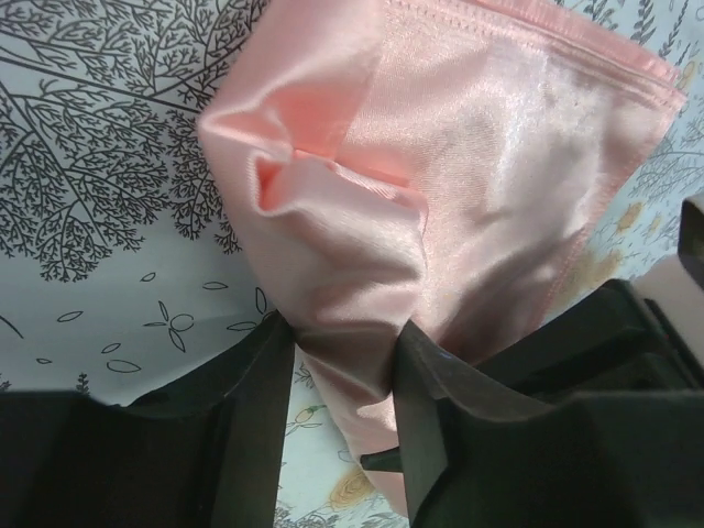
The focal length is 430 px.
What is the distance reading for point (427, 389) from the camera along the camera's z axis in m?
0.082

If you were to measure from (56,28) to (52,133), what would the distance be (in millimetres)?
20

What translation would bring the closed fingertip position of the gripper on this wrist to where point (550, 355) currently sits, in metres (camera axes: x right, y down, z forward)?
(0.087, 0.018, 0.028)

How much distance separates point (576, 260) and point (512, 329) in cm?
6.0

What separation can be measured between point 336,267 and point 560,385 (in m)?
0.121

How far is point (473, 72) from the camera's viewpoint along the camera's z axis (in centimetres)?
13.8

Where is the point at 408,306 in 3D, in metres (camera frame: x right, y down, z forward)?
(0.019, 0.011, 0.127)

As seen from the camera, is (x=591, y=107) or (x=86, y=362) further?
(x=591, y=107)

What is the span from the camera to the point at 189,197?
0.112m

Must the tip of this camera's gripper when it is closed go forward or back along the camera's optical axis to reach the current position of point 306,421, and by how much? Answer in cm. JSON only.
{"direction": "forward", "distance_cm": 3.9}

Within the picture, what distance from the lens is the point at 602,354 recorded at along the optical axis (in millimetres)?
168

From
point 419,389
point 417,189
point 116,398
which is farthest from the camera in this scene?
point 417,189

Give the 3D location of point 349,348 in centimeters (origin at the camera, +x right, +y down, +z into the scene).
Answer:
(0.2, 2.4, 13.1)

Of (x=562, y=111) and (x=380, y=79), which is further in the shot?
(x=562, y=111)

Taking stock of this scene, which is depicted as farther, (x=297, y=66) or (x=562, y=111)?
(x=562, y=111)

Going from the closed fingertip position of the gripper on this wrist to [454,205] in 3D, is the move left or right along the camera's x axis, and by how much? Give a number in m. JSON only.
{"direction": "right", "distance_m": 0.045}

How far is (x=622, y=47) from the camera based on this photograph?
169 mm

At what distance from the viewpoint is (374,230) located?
11.1 cm

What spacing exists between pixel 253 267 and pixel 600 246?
229 mm

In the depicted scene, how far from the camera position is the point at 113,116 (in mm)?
94

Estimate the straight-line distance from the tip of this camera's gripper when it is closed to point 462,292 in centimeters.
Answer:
7.4

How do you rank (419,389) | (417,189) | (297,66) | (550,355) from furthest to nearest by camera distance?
(550,355), (417,189), (297,66), (419,389)

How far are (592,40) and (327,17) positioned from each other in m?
0.113

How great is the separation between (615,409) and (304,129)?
10.1 cm

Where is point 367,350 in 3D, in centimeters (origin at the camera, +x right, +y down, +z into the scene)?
(0.7, 2.5, 13.1)

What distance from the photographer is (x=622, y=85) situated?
0.181 metres

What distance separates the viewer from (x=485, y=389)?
0.265 feet
